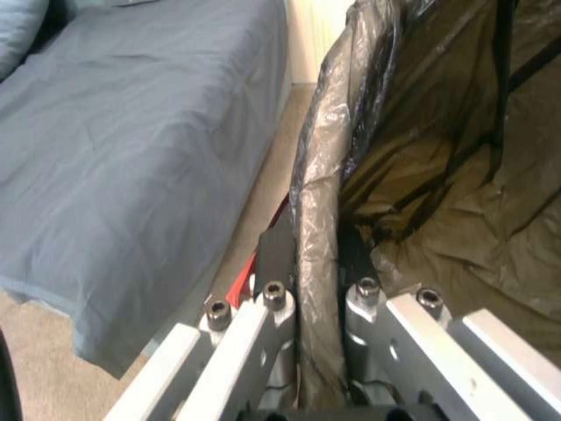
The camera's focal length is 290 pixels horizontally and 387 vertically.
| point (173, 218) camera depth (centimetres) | 43.6 |
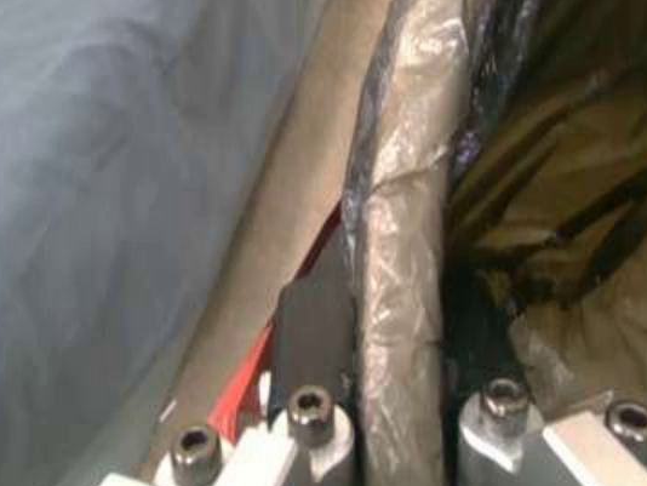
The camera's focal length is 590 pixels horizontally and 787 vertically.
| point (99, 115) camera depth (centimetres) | 45.0 |
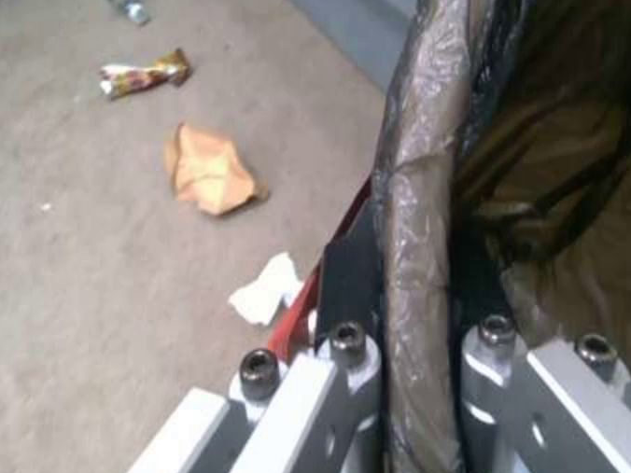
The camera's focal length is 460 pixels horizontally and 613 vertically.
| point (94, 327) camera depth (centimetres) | 68.9 |
